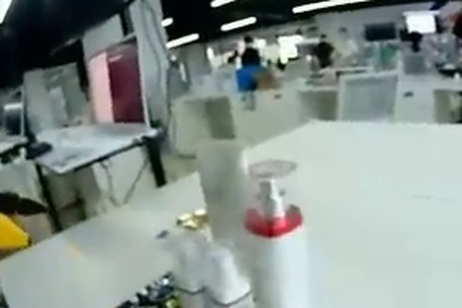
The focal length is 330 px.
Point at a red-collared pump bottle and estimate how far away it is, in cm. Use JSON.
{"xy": [274, 220], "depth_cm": 23.8}
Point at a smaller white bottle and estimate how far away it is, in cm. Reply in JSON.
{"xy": [228, 291], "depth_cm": 22.5}
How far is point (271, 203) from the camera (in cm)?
23.9
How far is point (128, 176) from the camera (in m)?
1.06
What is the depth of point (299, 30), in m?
4.89
